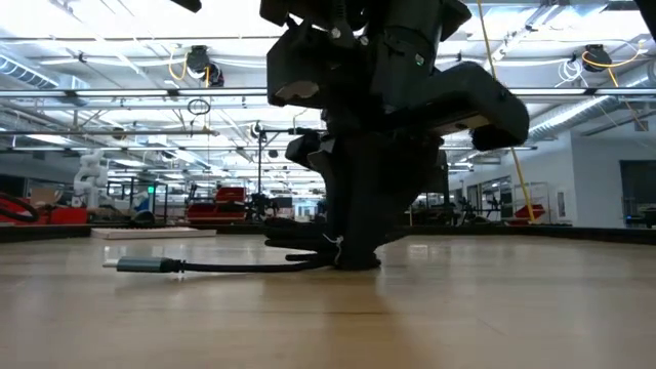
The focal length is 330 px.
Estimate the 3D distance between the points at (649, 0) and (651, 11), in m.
0.012
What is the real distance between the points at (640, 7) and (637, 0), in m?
0.008
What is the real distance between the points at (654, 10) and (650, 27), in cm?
1.7
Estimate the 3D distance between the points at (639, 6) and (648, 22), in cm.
1.9
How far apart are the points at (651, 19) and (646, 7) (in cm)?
1.4
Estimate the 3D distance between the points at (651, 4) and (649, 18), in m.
0.015
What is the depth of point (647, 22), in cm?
36.1
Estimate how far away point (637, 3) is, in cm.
36.0
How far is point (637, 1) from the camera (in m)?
0.359
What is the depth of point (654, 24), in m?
0.358
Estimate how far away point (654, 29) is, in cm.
36.0
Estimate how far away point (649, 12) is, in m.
0.356
